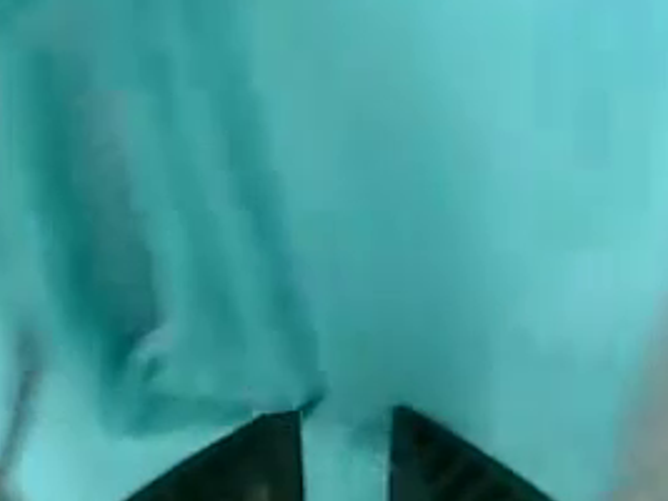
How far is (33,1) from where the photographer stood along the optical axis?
0.382 ft

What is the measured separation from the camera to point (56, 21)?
0.117 m

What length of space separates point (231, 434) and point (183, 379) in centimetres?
1.2

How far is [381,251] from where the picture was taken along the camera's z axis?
12.8cm

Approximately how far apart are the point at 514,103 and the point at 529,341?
0.096 ft

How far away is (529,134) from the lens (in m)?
0.122

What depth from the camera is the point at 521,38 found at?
0.387 feet

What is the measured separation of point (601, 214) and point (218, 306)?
45 mm

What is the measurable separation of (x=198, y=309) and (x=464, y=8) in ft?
0.148

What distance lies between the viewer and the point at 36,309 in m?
0.130

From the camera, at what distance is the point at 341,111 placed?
122 millimetres

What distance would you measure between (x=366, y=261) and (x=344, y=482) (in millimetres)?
30

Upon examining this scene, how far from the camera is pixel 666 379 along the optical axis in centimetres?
14.4

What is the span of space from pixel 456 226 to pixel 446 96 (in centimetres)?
1.5

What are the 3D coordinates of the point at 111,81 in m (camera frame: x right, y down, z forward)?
(-0.023, -0.018, 0.120)

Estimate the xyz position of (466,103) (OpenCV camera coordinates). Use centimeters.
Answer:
(1.4, -1.6, 12.1)

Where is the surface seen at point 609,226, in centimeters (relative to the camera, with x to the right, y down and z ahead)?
(3.1, -0.3, 12.7)

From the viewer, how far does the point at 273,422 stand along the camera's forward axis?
127 millimetres
